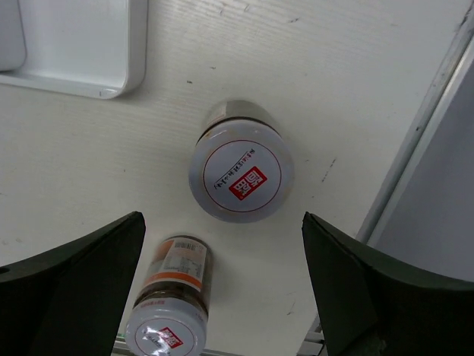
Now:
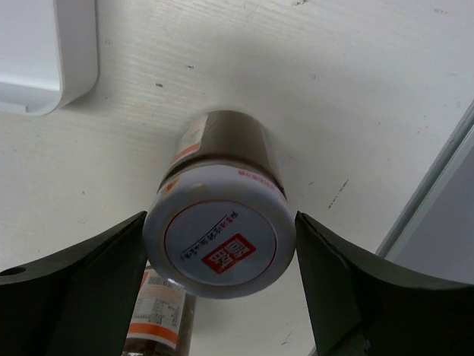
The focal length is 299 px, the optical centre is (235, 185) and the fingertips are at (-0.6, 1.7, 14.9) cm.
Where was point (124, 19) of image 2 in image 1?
[165, 35]
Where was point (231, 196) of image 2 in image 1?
[250, 137]
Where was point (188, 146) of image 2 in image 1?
[216, 117]
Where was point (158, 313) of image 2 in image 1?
[185, 266]
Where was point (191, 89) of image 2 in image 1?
[213, 85]
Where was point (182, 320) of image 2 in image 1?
[204, 274]
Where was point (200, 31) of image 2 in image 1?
[220, 42]
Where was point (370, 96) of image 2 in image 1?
[348, 89]
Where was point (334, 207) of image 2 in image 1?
[326, 182]
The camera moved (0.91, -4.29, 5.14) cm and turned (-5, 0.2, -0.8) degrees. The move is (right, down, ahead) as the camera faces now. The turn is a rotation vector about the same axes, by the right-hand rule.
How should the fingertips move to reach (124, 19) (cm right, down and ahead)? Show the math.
Same point in image 1: (165, 35)
Lens distortion: small
With the camera's turn undone = (165, 35) rotated by (5, -0.2, 0.8) degrees = (163, 0)
Parallax in x = 163 - 124 = 39 px
Pixels from centre = 163 - 235 = -72 px
Depth = (focal length × move right - pixels from centre × move ahead) / parallax = (299 × 0.91 - (-72) × 5.14) / 39 = (272.09 - (-370.08)) / 39 = 642.17 / 39 = 16.5 cm
Right of the camera ≈ -6.2 cm
Down from the camera ≈ -9.3 cm
Offset = (right, down, depth) - fingertips = (-6.2, -9.3, 16.5) - (-0.6, 1.7, 14.9) = (-5.6, -11.0, 1.6) cm
Would the fingertips close on that exact spot? no
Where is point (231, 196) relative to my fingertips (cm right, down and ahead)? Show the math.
Same point in image 1: (250, 137)
Lens distortion: small
With the camera's turn undone = (250, 137) rotated by (5, -0.2, 0.8) degrees = (250, 110)
Parallax in y = 110 - 196 = -86 px
Pixels from centre = 110 - 185 = -75 px
Depth = (focal length × move down - pixels from centre × move ahead) / parallax = (299 × (-4.29) - (-75) × 5.14) / (-86) = (-1282.71 - (-385.5)) / (-86) = -897.21 / (-86) = 10.4 cm
Right of the camera = (x - centre x) × depth / focal length = (231 - 235) × 10.4 / 299 = -0.1 cm
Down from the camera = (y - centre y) × depth / focal length = (196 - 185) × 10.4 / 299 = 0.4 cm
Offset = (right, down, depth) - fingertips = (-0.1, 0.4, 10.4) - (-0.6, 1.7, 14.9) = (0.5, -1.3, -4.5) cm
Would the fingertips close on that exact spot? no
